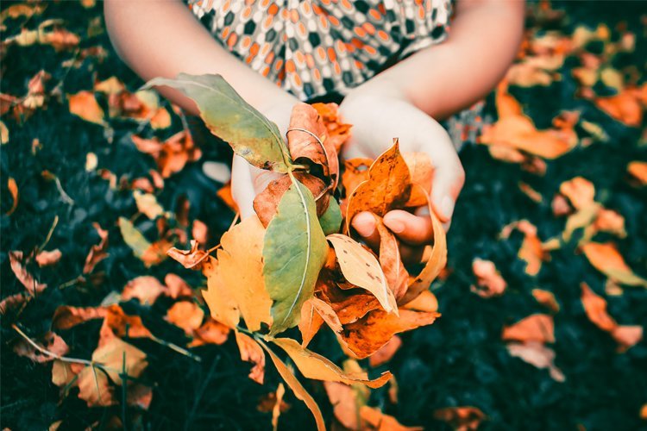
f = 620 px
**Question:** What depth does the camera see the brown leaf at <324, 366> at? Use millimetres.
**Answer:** About 366 millimetres from the camera.

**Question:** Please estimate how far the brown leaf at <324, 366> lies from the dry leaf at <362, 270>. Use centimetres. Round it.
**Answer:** Roughly 6 centimetres.

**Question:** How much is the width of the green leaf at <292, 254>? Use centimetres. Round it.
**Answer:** That'd be about 4 centimetres.

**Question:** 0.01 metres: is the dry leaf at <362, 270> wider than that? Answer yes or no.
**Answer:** yes

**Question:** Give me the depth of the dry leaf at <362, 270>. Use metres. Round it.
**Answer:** Somewhere near 0.37 metres.

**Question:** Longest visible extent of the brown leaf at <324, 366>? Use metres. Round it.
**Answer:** It's about 0.07 metres long.

